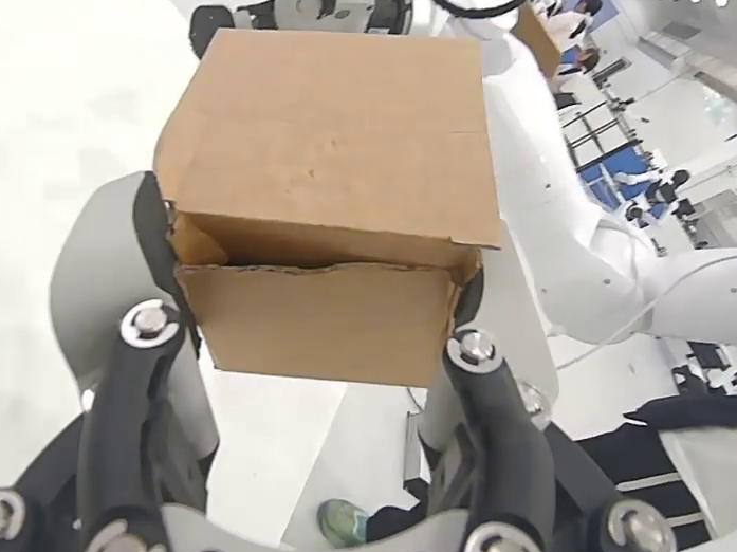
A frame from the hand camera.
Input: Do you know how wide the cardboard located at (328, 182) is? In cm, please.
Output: about 7.1 centimeters
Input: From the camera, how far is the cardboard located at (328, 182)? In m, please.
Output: about 0.112 meters
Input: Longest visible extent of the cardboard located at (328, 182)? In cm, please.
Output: about 10.0 centimeters
